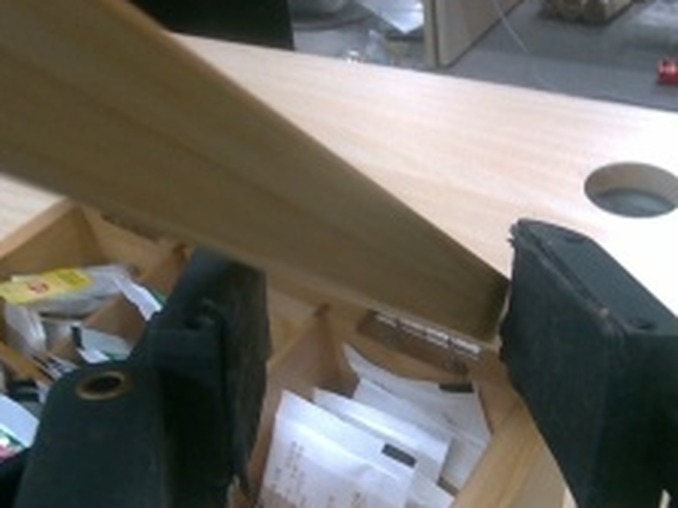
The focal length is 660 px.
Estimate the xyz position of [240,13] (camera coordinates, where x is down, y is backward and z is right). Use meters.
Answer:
(-0.486, -1.303, -0.199)

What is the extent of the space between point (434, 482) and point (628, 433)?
125 millimetres

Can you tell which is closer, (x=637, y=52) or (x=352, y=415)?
(x=352, y=415)

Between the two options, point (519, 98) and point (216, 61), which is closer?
point (519, 98)

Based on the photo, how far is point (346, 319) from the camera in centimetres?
21.1

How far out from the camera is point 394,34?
1.909 meters

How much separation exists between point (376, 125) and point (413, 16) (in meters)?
1.645

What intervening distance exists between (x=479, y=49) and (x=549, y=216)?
5.179ft

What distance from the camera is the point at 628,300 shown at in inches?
3.04

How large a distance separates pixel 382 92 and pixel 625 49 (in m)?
1.459

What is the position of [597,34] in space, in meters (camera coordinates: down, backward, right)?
(-0.597, -1.766, 0.702)

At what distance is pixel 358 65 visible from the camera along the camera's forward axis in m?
0.511

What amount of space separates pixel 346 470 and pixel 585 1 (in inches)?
75.94

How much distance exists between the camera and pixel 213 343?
0.239ft

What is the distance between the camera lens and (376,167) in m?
0.403

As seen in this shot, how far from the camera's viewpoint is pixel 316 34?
201.1 cm

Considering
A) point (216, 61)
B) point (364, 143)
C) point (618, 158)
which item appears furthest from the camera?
point (216, 61)

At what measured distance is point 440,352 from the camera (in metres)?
0.197

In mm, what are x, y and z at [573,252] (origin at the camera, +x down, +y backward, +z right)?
(0, -90, 32)

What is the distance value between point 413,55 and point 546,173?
1.503 meters

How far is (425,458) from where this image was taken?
187mm

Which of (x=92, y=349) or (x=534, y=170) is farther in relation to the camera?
(x=534, y=170)

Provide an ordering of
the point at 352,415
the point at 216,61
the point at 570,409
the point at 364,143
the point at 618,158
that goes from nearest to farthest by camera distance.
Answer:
the point at 570,409
the point at 352,415
the point at 618,158
the point at 364,143
the point at 216,61
